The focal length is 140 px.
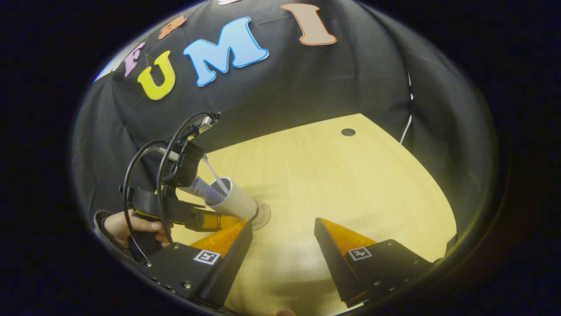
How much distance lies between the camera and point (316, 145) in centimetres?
47.0

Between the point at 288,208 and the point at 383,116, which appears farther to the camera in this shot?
the point at 383,116

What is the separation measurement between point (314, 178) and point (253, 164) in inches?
9.03

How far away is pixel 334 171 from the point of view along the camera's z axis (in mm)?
359

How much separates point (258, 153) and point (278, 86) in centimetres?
31.3

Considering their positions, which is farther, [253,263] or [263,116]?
[263,116]

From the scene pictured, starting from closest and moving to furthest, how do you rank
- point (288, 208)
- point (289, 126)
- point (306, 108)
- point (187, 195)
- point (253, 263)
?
point (253, 263) → point (288, 208) → point (187, 195) → point (306, 108) → point (289, 126)

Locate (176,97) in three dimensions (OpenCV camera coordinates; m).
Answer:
(-0.537, -0.379, 0.500)

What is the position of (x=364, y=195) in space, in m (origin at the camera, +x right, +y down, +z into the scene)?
(0.189, 0.084, 0.273)

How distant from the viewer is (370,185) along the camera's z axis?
11.21 inches

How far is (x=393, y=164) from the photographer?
300 mm

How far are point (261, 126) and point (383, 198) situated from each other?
56.3 cm

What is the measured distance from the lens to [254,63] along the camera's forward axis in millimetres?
407

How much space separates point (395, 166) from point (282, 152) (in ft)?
1.242

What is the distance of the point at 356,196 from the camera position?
279 mm

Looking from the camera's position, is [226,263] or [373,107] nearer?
[226,263]

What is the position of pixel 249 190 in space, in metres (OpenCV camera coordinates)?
(-0.090, 0.092, 0.392)

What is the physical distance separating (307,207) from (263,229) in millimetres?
114

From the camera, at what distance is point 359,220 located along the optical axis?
0.758ft

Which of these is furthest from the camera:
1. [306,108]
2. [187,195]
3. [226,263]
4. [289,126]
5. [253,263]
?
[289,126]

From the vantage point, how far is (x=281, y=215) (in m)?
0.301

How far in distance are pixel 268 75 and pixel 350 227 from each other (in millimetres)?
593

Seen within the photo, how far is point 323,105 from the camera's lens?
52.3cm
